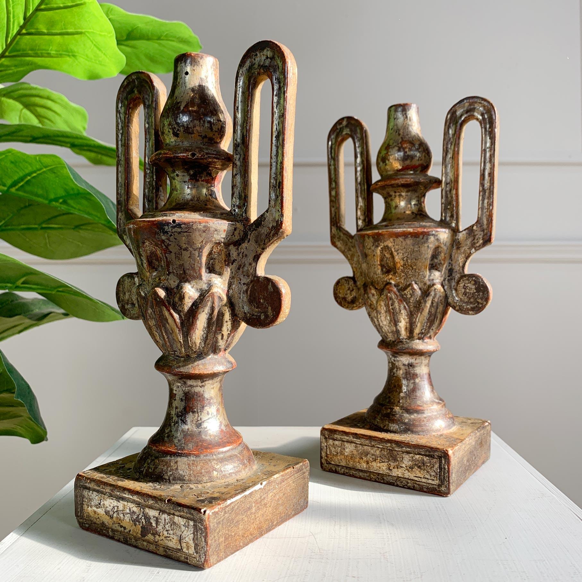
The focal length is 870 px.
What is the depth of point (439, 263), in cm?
57.6
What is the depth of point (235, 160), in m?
0.48
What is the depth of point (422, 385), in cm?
58.7
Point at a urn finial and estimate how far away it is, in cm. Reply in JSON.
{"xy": [195, 105], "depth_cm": 48.1}
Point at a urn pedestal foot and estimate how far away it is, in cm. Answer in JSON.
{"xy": [191, 507], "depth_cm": 43.7}
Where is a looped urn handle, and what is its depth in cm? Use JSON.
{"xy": [276, 218], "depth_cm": 46.2}
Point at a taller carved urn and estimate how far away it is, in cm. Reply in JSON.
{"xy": [201, 305], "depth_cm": 46.7}
